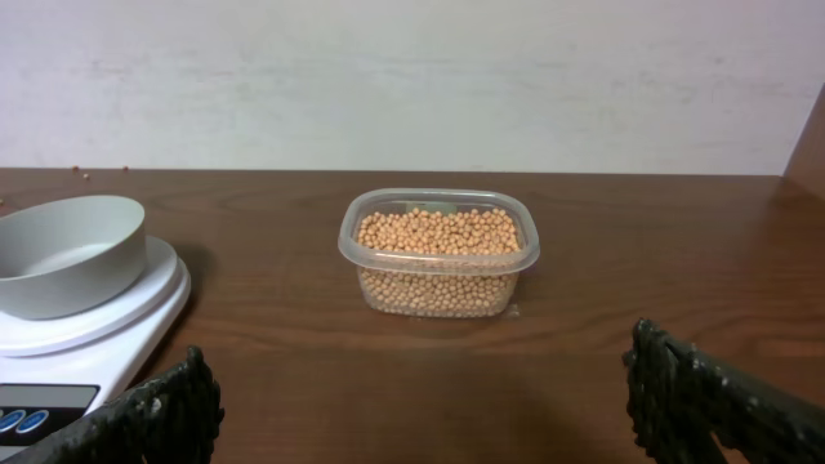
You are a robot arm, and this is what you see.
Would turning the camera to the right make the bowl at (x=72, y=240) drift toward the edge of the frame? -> yes
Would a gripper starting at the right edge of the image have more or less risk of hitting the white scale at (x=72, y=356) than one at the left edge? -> less
